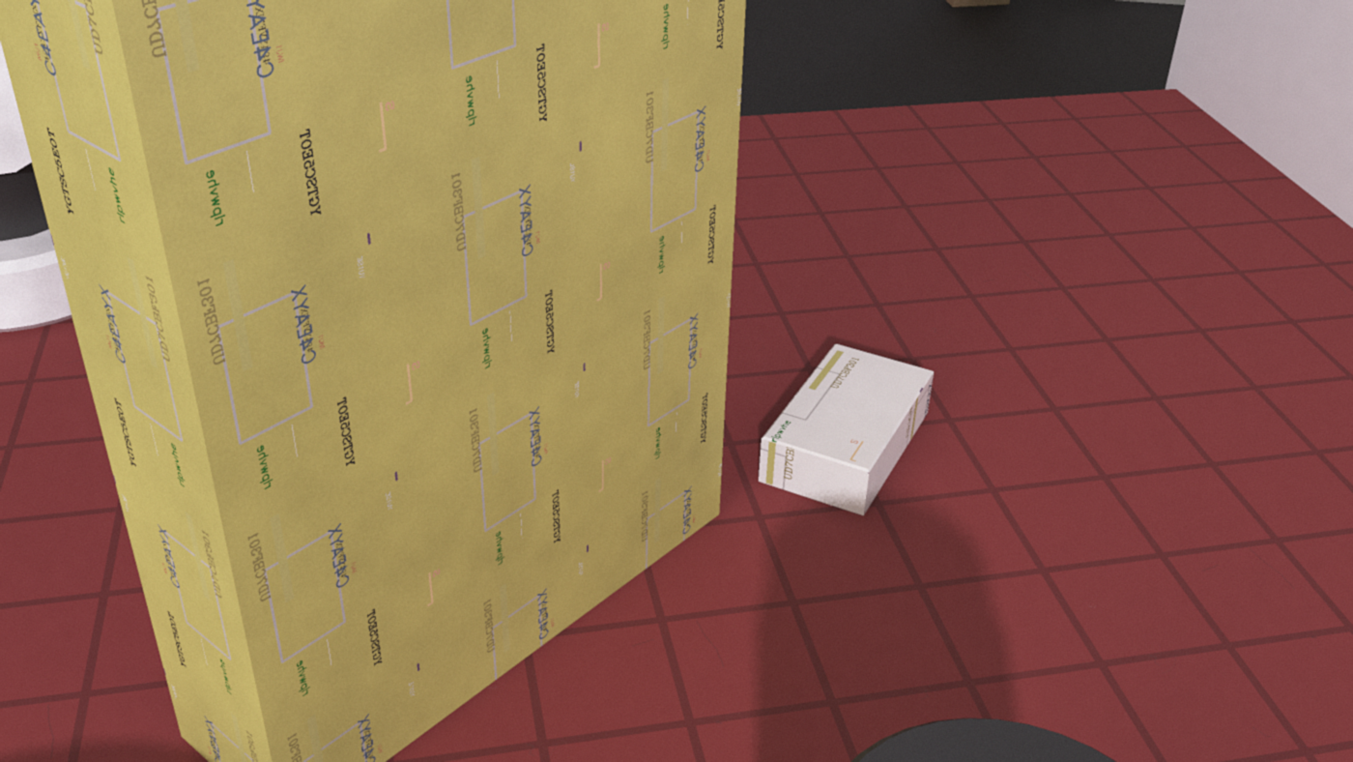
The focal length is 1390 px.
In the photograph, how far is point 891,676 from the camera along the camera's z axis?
464 millimetres

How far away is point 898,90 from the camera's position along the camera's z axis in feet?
9.493

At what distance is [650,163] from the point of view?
0.413 metres

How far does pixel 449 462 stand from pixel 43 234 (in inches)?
13.08

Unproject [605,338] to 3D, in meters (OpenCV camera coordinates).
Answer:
(-0.022, -0.013, 0.430)

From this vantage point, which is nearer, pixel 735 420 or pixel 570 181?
pixel 570 181

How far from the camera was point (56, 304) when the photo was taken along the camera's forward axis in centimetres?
62.4

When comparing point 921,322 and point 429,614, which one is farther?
point 921,322

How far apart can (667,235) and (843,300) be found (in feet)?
0.804

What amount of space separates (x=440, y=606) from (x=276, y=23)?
0.623ft

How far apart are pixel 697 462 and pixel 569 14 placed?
0.625ft

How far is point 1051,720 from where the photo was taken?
0.449 metres

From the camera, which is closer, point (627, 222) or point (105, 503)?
point (627, 222)

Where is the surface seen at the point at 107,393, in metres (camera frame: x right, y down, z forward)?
(-0.144, 0.003, 0.354)

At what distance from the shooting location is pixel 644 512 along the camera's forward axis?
1.598 feet

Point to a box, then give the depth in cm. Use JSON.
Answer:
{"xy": [846, 428], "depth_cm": 54.0}

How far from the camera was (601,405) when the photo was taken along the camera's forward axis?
44.2 cm

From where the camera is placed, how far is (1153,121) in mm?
847
